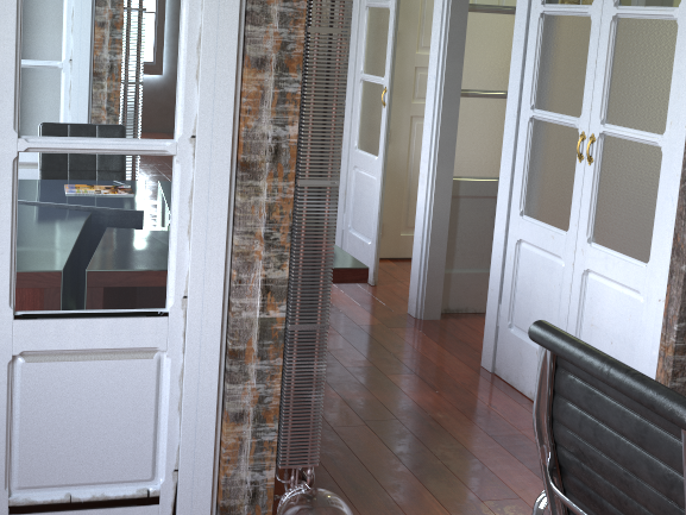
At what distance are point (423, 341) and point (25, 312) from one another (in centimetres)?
279

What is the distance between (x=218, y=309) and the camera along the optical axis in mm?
2797

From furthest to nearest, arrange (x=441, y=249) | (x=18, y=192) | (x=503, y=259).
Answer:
(x=441, y=249) > (x=503, y=259) > (x=18, y=192)

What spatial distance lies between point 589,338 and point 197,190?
198 centimetres

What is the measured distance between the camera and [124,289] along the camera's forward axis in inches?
107

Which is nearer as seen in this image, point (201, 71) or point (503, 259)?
point (201, 71)

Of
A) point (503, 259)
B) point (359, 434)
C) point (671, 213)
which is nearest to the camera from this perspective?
point (671, 213)

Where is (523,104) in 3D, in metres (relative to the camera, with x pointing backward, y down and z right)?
(-4.50, -0.65, 0.76)

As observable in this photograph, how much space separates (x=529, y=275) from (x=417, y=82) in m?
2.38

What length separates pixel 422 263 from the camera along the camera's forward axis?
17.9ft

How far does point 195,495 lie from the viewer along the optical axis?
2904 mm

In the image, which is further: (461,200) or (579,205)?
(461,200)

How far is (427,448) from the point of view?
391 cm

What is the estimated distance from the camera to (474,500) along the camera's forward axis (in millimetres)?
3540

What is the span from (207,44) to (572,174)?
6.62 feet

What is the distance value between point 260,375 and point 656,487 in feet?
4.54

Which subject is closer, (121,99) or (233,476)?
(121,99)

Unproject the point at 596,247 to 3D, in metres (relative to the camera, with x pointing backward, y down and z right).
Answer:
(-4.05, -0.04, 0.94)

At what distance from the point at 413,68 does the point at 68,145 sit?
13.8ft

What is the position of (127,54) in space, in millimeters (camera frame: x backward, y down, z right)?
(-2576, -509, -538)

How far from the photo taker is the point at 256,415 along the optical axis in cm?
290

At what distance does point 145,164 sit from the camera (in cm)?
266

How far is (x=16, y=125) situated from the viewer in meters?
2.52
